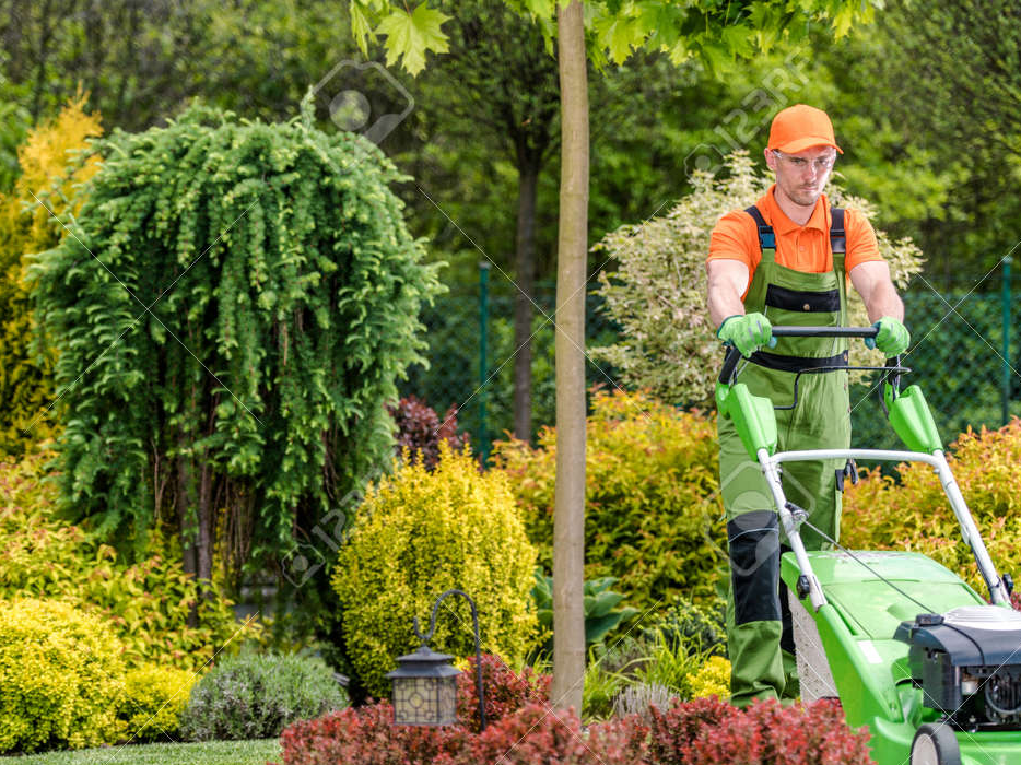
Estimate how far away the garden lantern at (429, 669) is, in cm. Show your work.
Edge pixels: (442, 593), (441, 726)
Actual span: about 36.6 cm
Span in pixels = sqrt((442 - 441)^2 + (726 - 593)^2) = 133 px
Focal length: about 2940 px
Distance from the camera = focal length * actual span / span in pixels = 2940 * 36.6 / 133 = 809.1 cm
